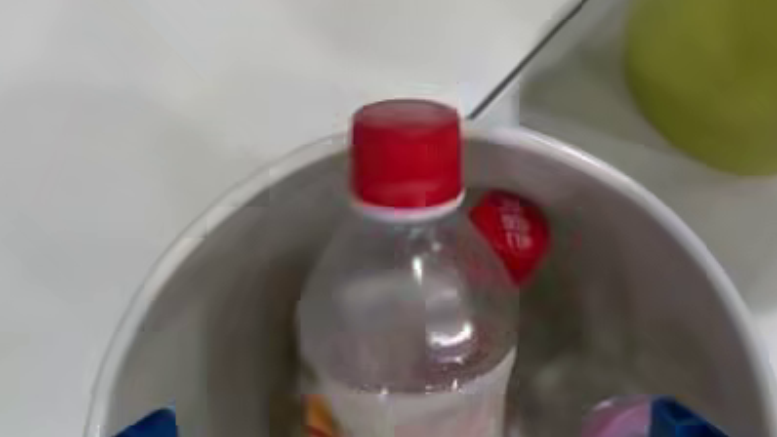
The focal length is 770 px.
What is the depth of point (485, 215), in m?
0.274
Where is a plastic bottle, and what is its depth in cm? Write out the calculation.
Location: (405, 400)
Edge pixels: (299, 390), (504, 399)
Span in pixels = √((504 − 299)² + (399 − 390)²) = 205 px
Physical span ≈ 6.3 cm
Depth = focal length × physical span / span in pixels = 770 × 6.3 / 205 = 23.7 cm
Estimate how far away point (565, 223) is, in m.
0.281
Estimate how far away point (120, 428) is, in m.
0.230
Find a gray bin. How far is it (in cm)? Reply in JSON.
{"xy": [192, 285], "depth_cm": 24.7}
